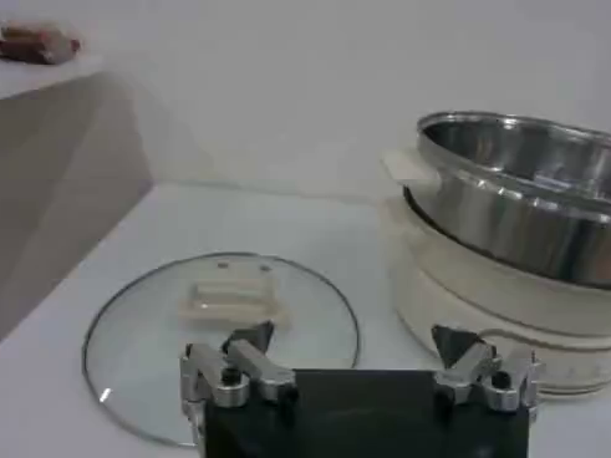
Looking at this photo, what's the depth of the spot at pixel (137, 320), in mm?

465 millimeters

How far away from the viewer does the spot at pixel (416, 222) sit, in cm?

40.5 centimeters

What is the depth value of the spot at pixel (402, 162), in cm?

38.9 centimeters

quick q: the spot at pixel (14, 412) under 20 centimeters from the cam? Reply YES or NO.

NO

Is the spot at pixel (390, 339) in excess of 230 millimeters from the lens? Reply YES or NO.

YES

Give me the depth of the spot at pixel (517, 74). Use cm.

62.1 centimeters

